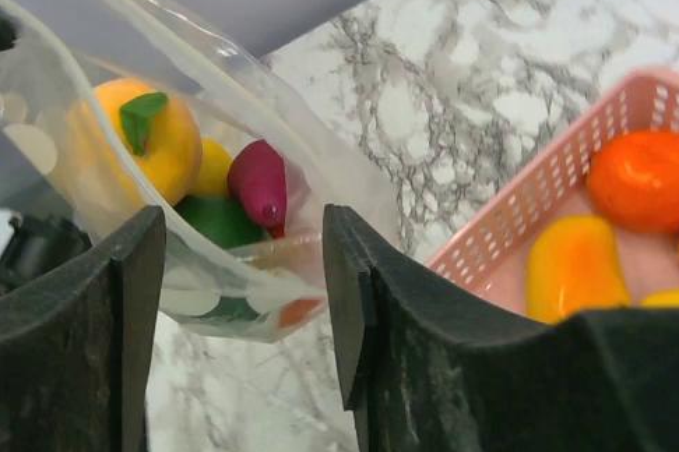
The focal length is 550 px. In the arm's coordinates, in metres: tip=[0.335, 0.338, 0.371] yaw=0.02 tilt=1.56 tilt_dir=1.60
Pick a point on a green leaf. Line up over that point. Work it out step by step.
Green leaf: at (137, 112)
Where the gripper would land: (471, 442)
Gap right in the picture: about -0.078 m
Gap up in the picture: about 0.098 m
Picture right, in the arm's axes = (cos(yaw), sin(yaw)) = (cos(0.02), sin(0.02)) = (1.000, 0.020)
Picture up, in the arm's axes = (-sin(yaw), cos(yaw)) = (-0.020, 1.000)
Move = gap right * picture right + gap up * picture up = -0.078 * (1.000, 0.020) + 0.098 * (-0.020, 1.000) = (-0.080, 0.096) m
New position = tip + move = (0.335, 0.338) + (-0.080, 0.096) = (0.255, 0.434) m
Length of the move = sqrt((-0.080)^2 + 0.096^2) = 0.125 m
Lined up to begin with (within 0.02 m)? 0.125 >= 0.02, so no
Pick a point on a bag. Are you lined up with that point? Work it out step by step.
Bag: at (94, 168)
Where the gripper would land: (471, 442)
Gap right in the picture: about -0.084 m
Gap up in the picture: about 0.059 m
Picture right, in the arm's axes = (cos(yaw), sin(yaw)) = (cos(0.02), sin(0.02)) = (1.000, 0.020)
Picture up, in the arm's axes = (-sin(yaw), cos(yaw)) = (-0.020, 1.000)
Move = gap right * picture right + gap up * picture up = -0.084 * (1.000, 0.020) + 0.059 * (-0.020, 1.000) = (-0.085, 0.057) m
New position = tip + move = (0.335, 0.338) + (-0.085, 0.057) = (0.250, 0.395) m
Length of the move = sqrt((-0.085)^2 + 0.057^2) = 0.102 m
Lined up (within 0.02 m)? 0.102 >= 0.02, so no
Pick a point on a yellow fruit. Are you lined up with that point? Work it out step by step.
Yellow fruit: at (576, 275)
Where the gripper would land: (471, 442)
Gap right in the picture: about 0.102 m
Gap up in the picture: about 0.085 m
Picture right, in the arm's axes = (cos(yaw), sin(yaw)) = (cos(0.02), sin(0.02)) = (1.000, 0.020)
Picture up, in the arm's axes = (-sin(yaw), cos(yaw)) = (-0.020, 1.000)
Move = gap right * picture right + gap up * picture up = 0.102 * (1.000, 0.020) + 0.085 * (-0.020, 1.000) = (0.100, 0.087) m
New position = tip + move = (0.335, 0.338) + (0.100, 0.087) = (0.435, 0.425) m
Length of the move = sqrt(0.100^2 + 0.087^2) = 0.133 m
Lined up (within 0.02 m)? 0.133 >= 0.02, so no
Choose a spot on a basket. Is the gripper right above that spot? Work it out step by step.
Basket: at (485, 255)
Where the gripper would land: (471, 442)
Gap right in the picture: about 0.046 m
Gap up in the picture: about 0.123 m
Picture right, in the arm's axes = (cos(yaw), sin(yaw)) = (cos(0.02), sin(0.02)) = (1.000, 0.020)
Picture up, in the arm's axes = (-sin(yaw), cos(yaw)) = (-0.020, 1.000)
Move = gap right * picture right + gap up * picture up = 0.046 * (1.000, 0.020) + 0.123 * (-0.020, 1.000) = (0.044, 0.124) m
New position = tip + move = (0.335, 0.338) + (0.044, 0.124) = (0.379, 0.462) m
Length of the move = sqrt(0.044^2 + 0.124^2) = 0.132 m
Lined up (within 0.02 m)? 0.132 >= 0.02, so no
